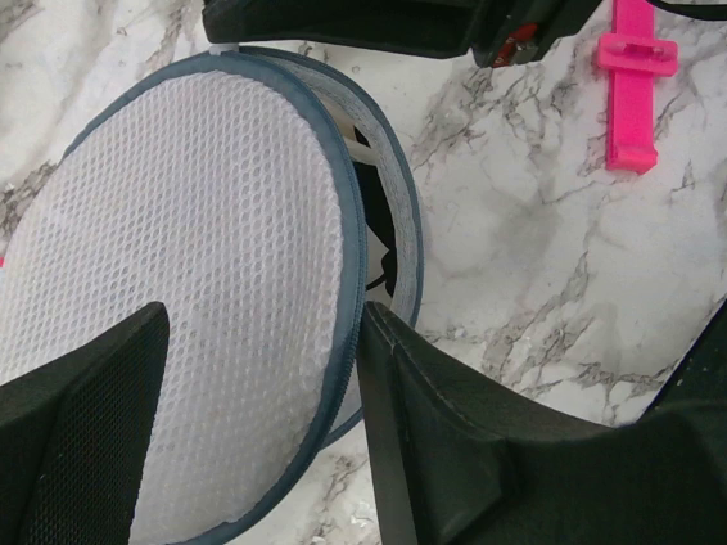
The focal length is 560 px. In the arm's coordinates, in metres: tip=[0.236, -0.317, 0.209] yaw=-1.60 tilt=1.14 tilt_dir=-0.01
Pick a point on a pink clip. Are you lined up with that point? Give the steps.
Pink clip: pixel (640, 57)
Spot straight below the gripper: (261, 315)
Gap right in the picture ≈ 0.239 m
Gap up in the picture ≈ 0.191 m
Picture right, in the arm's axes = (cos(yaw), sin(yaw)) = (cos(-1.60), sin(-1.60)) = (-0.029, -1.000)
Picture up, in the arm's axes = (-sin(yaw), cos(yaw)) = (1.000, -0.029)
Move = gap right * picture right + gap up * picture up = 0.239 * (-0.029, -1.000) + 0.191 * (1.000, -0.029) = (0.184, -0.245) m
Goal = tip + move = (0.236, -0.317) + (0.184, -0.245) = (0.420, -0.562) m
Distance to move = sqrt(0.184^2 + (-0.245)^2) = 0.306 m
Lined up (within 0.02 m)? 0.306 >= 0.02, so no
